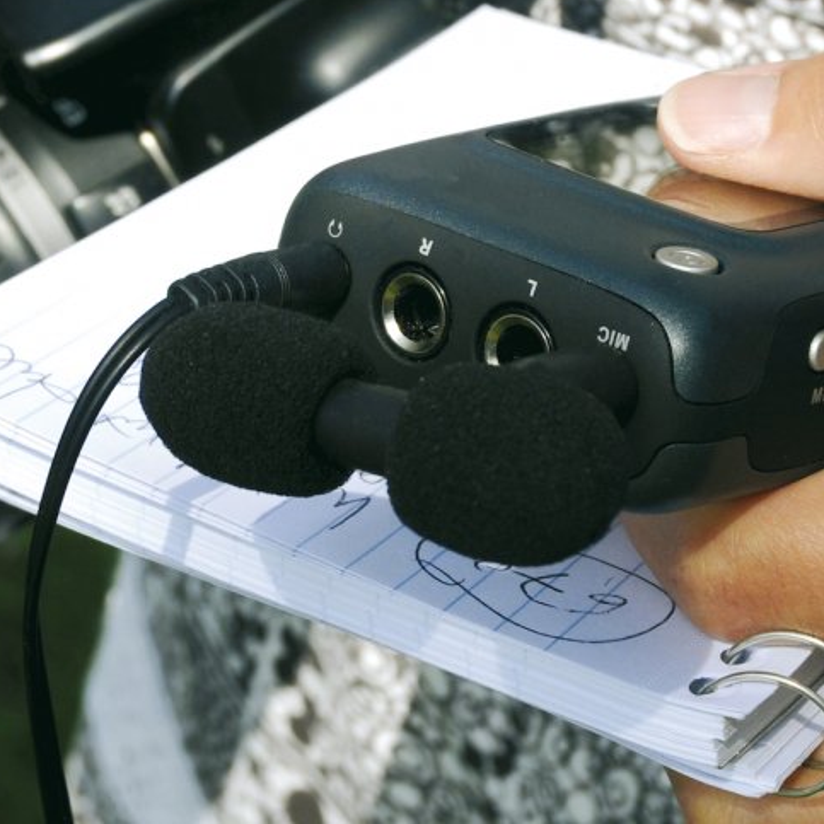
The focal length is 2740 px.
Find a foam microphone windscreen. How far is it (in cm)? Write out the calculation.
Pixel: (507, 464)
Opposite edges: (391, 446), (625, 483)
Apparent size = sqrt((625 - 391)**2 + (483 - 446)**2) = 237 px
Real size ~ 2.7 cm
Distance from the camera = focal length * real size / apparent size = 2740 * 2.7 / 237 = 31.2 cm
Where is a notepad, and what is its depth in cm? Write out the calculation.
Pixel: (345, 534)
Opposite edges: (45, 261), (823, 732)
Apparent size = sqrt((823 - 45)**2 + (732 - 261)**2) = 909 px
Real size ~ 12.3 cm
Distance from the camera = focal length * real size / apparent size = 2740 * 12.3 / 909 = 37.1 cm
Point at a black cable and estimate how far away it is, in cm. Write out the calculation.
Pixel: (186, 295)
Opposite edges: (43, 812), (253, 255)
Apparent size = sqrt((253 - 43)**2 + (812 - 255)**2) = 595 px
Real size ~ 7.6 cm
Distance from the camera = focal length * real size / apparent size = 2740 * 7.6 / 595 = 35.0 cm
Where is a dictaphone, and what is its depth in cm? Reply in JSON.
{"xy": [620, 285], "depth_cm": 33.3}
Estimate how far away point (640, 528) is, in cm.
37.0
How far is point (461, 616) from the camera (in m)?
0.35
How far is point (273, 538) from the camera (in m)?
0.36
